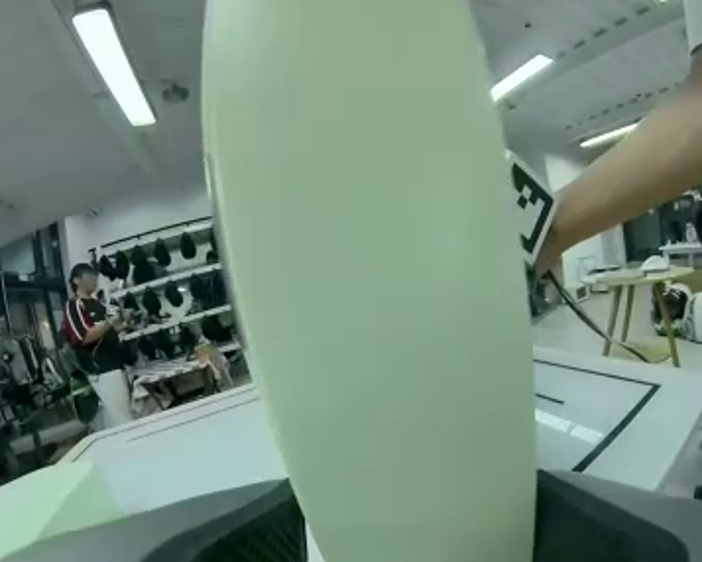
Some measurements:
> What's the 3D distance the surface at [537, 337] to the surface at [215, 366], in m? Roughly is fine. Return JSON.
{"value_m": 3.17}
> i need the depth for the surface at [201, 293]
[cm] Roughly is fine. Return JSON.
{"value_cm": 298}
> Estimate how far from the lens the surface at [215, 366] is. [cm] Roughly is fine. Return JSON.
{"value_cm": 234}
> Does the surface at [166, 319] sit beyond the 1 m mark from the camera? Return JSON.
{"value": true}
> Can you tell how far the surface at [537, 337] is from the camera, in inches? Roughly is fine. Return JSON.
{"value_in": 108}
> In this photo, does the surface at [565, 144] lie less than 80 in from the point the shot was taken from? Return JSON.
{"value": false}
